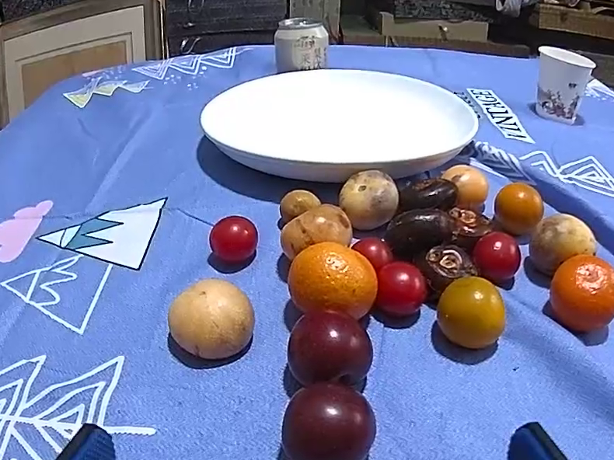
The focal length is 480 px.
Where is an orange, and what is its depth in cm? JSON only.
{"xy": [327, 277], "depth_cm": 23.9}
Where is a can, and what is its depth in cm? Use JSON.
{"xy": [301, 41], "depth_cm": 49.7}
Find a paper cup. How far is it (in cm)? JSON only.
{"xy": [565, 73], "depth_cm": 44.6}
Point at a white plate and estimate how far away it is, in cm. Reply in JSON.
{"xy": [332, 122], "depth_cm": 46.0}
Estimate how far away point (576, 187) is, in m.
0.378
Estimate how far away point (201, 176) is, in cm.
39.3
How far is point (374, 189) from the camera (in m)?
0.312
